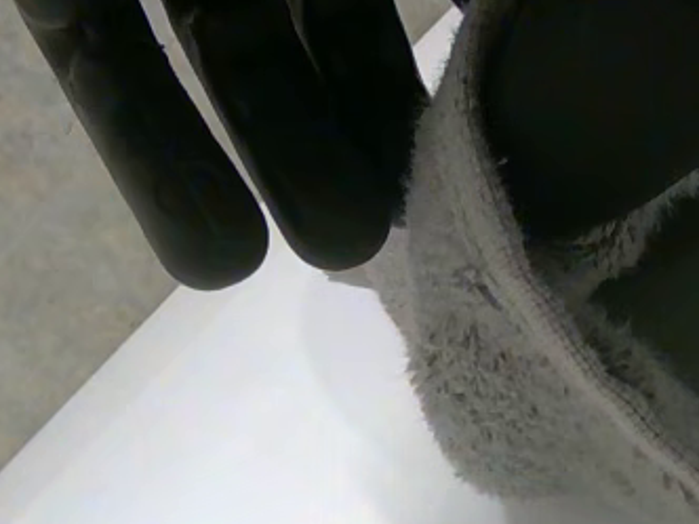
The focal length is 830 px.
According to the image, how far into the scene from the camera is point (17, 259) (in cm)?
69.2

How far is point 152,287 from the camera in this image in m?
0.725

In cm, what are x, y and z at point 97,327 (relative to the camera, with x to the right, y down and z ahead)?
(-21.0, 5.5, 71.8)

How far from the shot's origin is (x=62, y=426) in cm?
67.4

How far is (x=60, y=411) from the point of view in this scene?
2.354 ft

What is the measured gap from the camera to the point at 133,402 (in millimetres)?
571

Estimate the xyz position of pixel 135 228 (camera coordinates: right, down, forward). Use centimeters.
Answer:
(-17.7, -2.8, 71.4)

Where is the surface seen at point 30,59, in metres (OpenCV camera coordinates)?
(-0.245, -0.156, 0.667)

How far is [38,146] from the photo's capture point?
68.0 centimetres

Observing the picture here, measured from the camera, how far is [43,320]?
0.706 metres

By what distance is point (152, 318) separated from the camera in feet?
2.332

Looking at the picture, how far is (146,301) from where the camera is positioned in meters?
0.725

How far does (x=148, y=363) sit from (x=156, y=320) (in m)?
0.076
